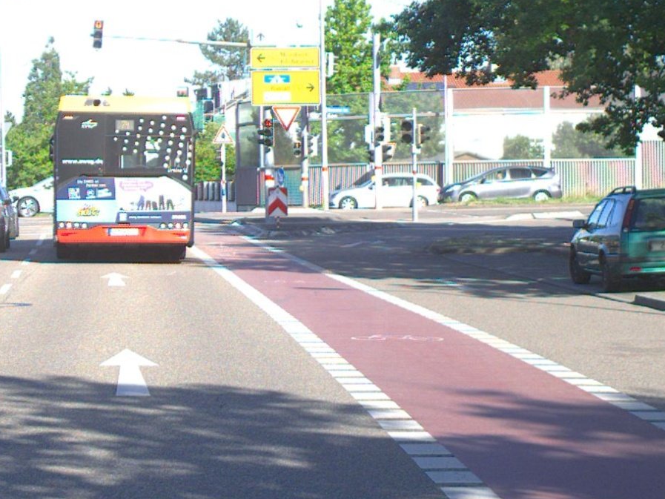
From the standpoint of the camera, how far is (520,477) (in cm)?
1342

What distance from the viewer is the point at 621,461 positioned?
14279mm

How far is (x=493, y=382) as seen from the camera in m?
19.5

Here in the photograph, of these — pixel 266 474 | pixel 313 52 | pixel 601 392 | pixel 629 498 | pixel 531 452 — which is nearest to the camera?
pixel 629 498

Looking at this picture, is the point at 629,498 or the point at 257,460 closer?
the point at 629,498

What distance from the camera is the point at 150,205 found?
45421 mm

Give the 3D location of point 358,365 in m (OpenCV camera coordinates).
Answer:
(0.21, 0.94, 20.82)

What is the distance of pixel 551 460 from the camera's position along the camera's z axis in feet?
46.7

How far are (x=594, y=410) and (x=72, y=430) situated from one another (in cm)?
379

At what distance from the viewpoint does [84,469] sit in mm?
13530

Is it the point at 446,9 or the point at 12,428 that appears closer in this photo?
the point at 12,428

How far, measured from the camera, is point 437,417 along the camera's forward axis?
54.6 feet

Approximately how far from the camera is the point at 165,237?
45.4 meters

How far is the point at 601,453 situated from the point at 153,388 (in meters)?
4.95

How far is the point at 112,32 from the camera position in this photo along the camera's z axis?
73.1 m

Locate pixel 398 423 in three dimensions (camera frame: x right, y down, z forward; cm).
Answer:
(42, 110, 1623)

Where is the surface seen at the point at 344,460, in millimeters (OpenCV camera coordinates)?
(64, 1165, 14170)

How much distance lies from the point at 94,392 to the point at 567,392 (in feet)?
11.3

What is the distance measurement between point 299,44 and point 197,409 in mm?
57001

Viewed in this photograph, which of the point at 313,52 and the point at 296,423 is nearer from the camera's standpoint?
the point at 296,423

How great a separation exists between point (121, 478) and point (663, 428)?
4437mm

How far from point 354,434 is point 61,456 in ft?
7.05

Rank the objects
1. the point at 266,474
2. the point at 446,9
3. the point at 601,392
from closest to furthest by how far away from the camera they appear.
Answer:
1. the point at 266,474
2. the point at 601,392
3. the point at 446,9
